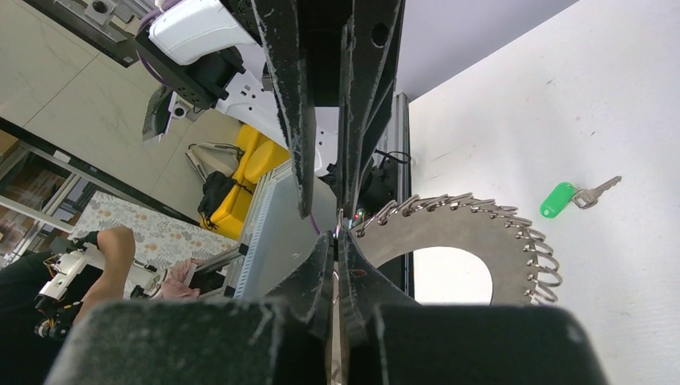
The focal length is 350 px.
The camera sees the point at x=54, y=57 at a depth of 2356 mm.
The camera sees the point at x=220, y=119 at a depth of 3142 mm.
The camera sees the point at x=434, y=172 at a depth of 605 mm.
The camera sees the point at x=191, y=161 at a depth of 2824 mm.
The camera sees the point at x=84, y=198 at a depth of 2436 mm.
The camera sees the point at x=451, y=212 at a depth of 169 mm.
